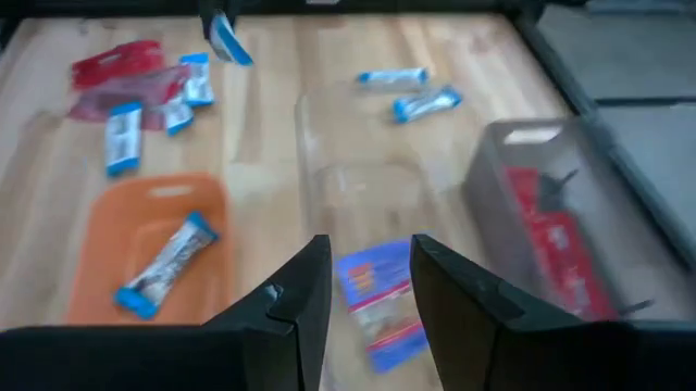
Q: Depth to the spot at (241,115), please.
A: 42.0 centimeters
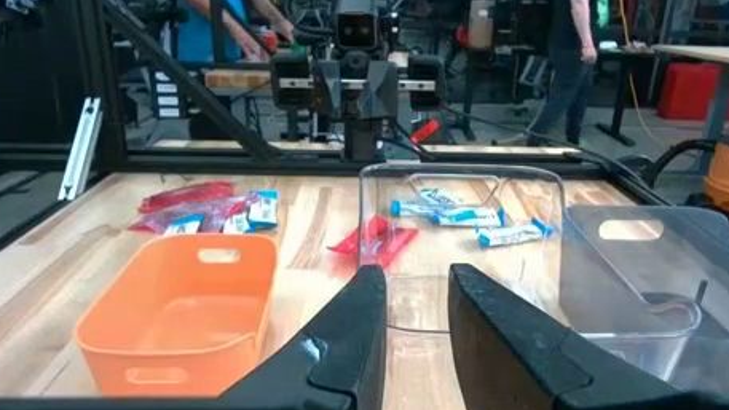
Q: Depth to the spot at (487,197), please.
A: 68.6 centimeters
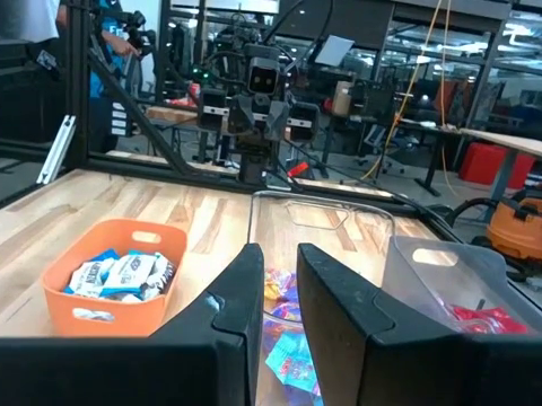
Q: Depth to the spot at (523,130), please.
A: 452.0 centimeters
